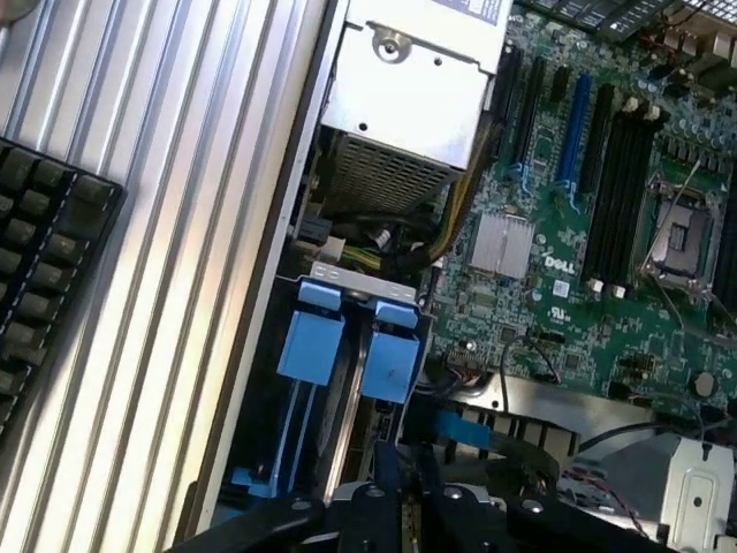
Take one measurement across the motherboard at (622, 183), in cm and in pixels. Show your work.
Real span ≈ 28.8 cm
Edge pixels: (575, 390), (655, 44)
Span in pixels = √((655 - 575)² + (390 - 44)²) = 355 px
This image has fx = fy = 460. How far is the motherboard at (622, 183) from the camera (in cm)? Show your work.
Distance = focal length · real span / span in pixels = 460 · 28.8 / 355 = 37.3 cm
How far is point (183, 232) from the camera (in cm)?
32.4
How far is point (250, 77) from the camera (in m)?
0.34
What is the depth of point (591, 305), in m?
0.35
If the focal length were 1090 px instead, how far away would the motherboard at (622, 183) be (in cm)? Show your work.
Distance = focal length · real span / span in pixels = 1090 · 28.8 / 355 = 88.4 cm
